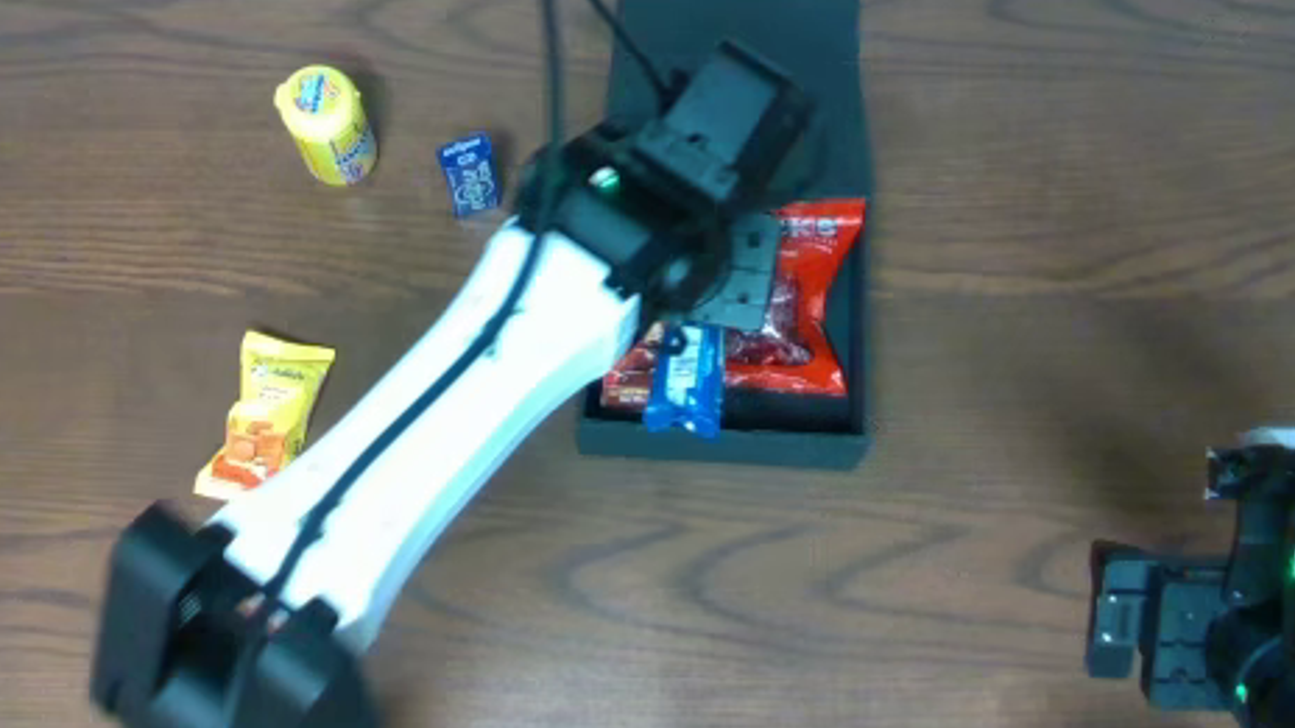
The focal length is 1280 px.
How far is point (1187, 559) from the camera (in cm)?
58.1
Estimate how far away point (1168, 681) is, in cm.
57.8
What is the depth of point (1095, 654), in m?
0.606
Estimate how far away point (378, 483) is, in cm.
45.5
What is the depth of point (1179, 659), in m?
0.575
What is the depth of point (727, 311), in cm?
69.3
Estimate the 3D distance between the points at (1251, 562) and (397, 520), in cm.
38.8
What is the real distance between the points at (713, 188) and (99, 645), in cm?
31.0
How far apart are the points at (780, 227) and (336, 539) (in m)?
0.332
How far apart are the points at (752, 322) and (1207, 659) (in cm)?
27.5
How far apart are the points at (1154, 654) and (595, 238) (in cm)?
31.5
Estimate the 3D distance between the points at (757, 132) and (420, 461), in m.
0.225
